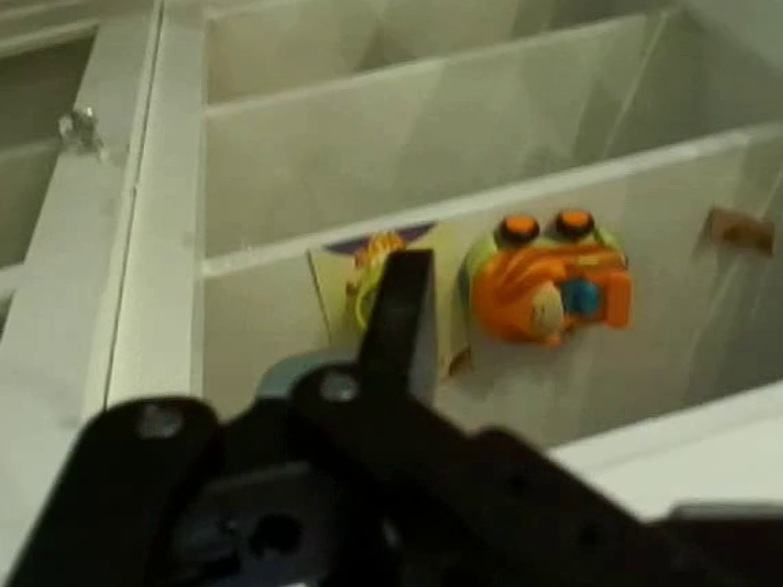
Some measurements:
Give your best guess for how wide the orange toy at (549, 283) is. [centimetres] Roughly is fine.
9 cm
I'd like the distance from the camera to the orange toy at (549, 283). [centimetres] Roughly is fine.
74 cm
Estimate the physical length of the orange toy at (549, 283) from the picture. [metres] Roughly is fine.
0.13 m
